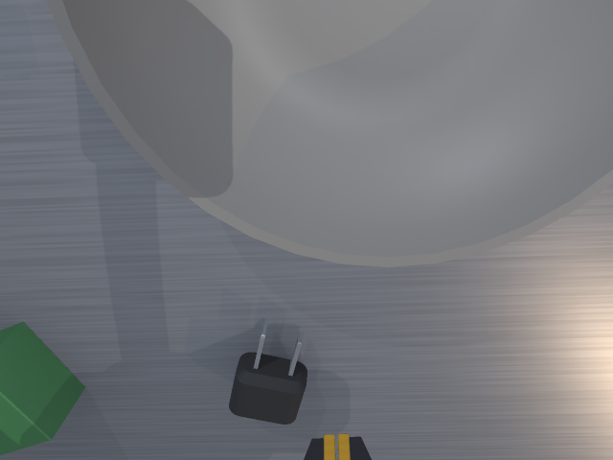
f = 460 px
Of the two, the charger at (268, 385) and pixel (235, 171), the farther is the charger at (268, 385).
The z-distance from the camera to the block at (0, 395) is 16.1 cm.
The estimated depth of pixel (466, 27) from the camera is 11.4 cm.
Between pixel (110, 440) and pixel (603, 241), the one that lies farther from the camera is pixel (110, 440).
